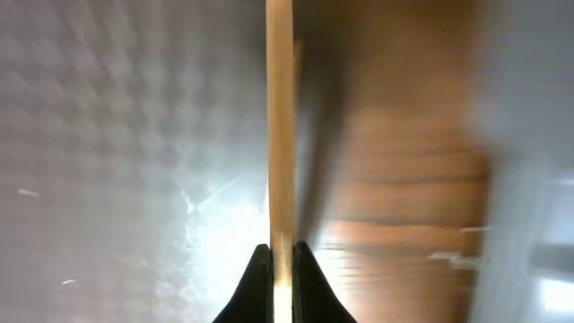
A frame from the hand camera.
Of point column 81, row 168 and point column 379, row 37, which sits deeper in the scene? point column 81, row 168
Tell me if point column 380, row 151 is nearer to the camera than 0.09 m. nope
Let me know the depth of point column 372, row 232. 0.175 m
Along the viewing direction, how far away is point column 50, row 286? 0.191 m
Need depth of point column 170, row 290 from the camera. 0.189 m
Say how far point column 380, row 151 is from point column 372, row 232. 0.051 m
Range to point column 19, row 160? 0.166 m
